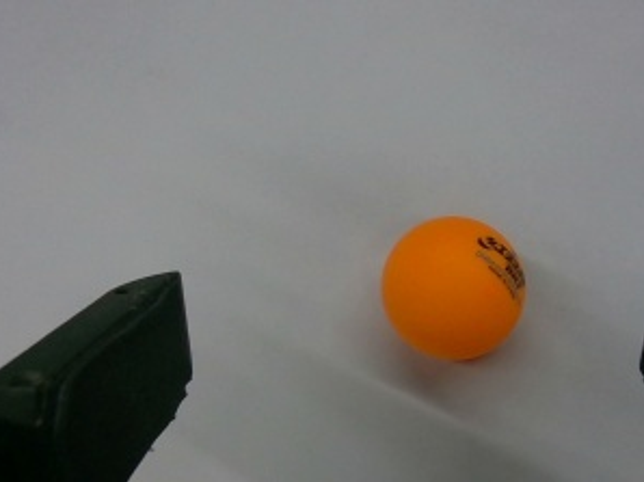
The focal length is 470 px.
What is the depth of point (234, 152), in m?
0.183
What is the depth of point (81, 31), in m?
0.218
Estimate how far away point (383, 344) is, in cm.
14.6
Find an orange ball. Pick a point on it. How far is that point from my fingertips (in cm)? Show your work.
Where the fingertips would meet: pixel (411, 294), depth ≈ 11.2 cm
Orange ball: pixel (454, 279), depth ≈ 11.8 cm
Ahead = object depth − fingertip depth = 11.8 − 11.2 = 0.6 cm
Right of the fingertips ≈ 1.1 cm
Down from the fingertips ≈ -0.3 cm
Straight-line distance = √(ahead² + right² + down²) = √(0.6² + 1.1² + (-0.3)²) = 1.3 cm
